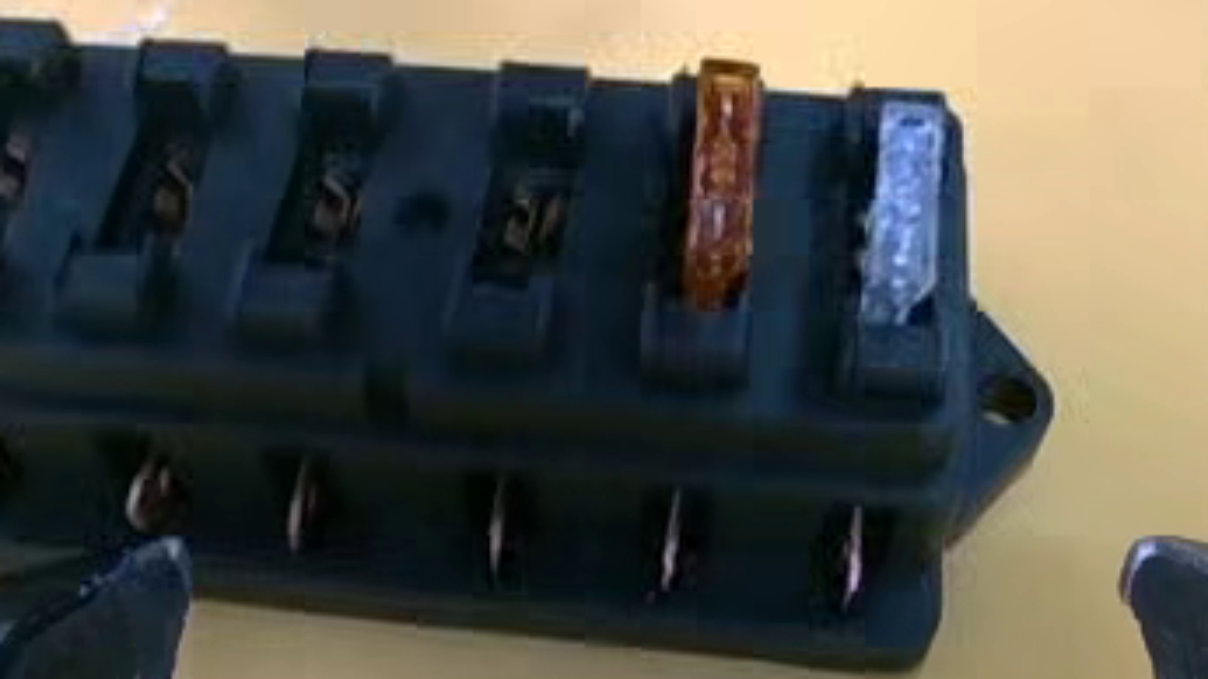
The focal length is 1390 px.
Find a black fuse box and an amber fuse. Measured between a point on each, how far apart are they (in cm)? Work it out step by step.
Black fuse box: pixel (337, 320), depth ~ 11.2 cm
Amber fuse: pixel (726, 138), depth ~ 11.2 cm
Offset in the image plane ~ 3.5 cm
Depth offset = 11.2 - 11.2 = 0.0 cm
Distance = sqrt(offset in the image plane**2 + depth offset**2) = sqrt(3.5**2 + 0.0**2) = 3.5 cm
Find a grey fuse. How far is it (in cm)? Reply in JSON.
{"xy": [898, 253], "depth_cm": 10.8}
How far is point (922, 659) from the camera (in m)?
0.12
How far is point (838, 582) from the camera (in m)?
0.12
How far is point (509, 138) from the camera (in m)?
0.12
